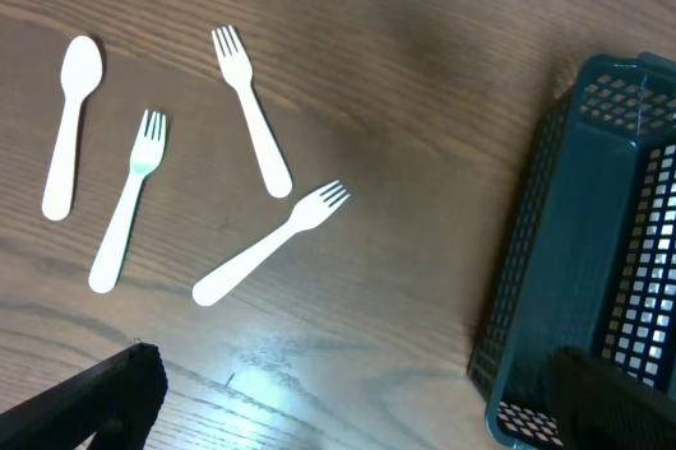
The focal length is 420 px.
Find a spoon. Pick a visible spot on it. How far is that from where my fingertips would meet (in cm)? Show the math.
Where the fingertips would meet: pixel (347, 367), depth: about 9.5 cm
Spoon: pixel (83, 69), depth: about 36.3 cm
Ahead = object depth - fingertip depth = 36.3 - 9.5 = 26.8 cm
Right of the fingertips: about -23.6 cm
Down from the fingertips: about -16.8 cm
Distance = sqrt(ahead^2 + right^2 + down^2) = sqrt(26.8^2 + (-23.6)^2 + (-16.8)^2) = 39.5 cm
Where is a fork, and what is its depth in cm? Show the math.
Pixel: (318, 205)
Edges: (196, 302), (342, 186)
Apparent span = sqrt((342 - 196)^2 + (302 - 186)^2) = 186 px
Actual span: about 16.2 cm
Distance = focal length * actual span / apparent span = 420 * 16.2 / 186 = 36.6 cm
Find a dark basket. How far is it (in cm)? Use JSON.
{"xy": [598, 286], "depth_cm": 38.0}
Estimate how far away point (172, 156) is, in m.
0.365
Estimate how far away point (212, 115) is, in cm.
37.1
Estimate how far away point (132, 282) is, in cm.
35.5
